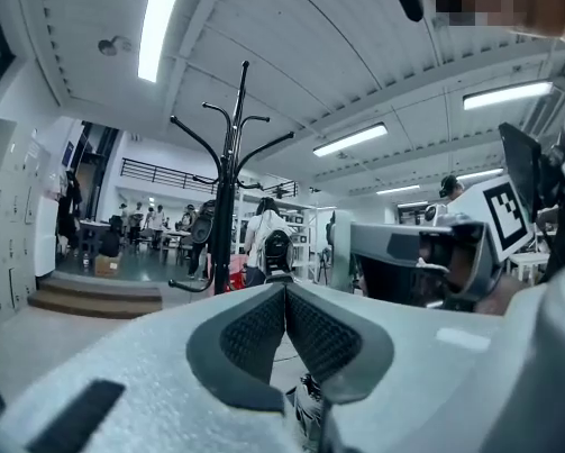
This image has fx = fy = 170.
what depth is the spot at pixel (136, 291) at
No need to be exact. Approximately 7ft
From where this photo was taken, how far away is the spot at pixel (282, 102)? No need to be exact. Approximately 6ft
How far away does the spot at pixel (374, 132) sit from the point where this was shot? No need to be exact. Approximately 6ft
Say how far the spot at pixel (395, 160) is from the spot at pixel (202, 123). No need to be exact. Approximately 12ft
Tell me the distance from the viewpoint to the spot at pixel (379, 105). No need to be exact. Approximately 5ft
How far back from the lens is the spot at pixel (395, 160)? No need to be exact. Approximately 10ft
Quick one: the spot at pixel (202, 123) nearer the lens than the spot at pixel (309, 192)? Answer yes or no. Yes
